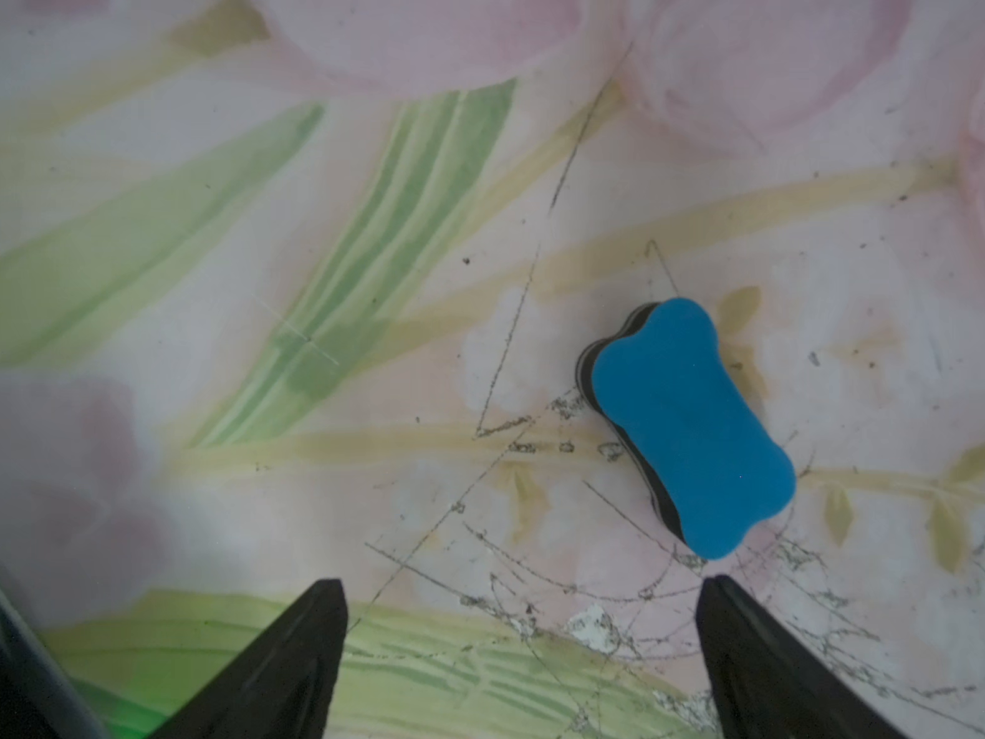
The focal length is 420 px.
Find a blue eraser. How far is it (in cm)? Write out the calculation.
Location: (652, 378)
Endpoints: (635, 461), (740, 395)
Size in the image = sqrt((740 - 635)^2 + (461 - 395)^2) = 124 px
True size: about 3.5 cm
Distance from the camera = focal length * true size / size in the image = 420 * 3.5 / 124 = 11.9 cm
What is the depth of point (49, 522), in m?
0.12
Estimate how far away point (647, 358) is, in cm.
11.7
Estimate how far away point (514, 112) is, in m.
0.12
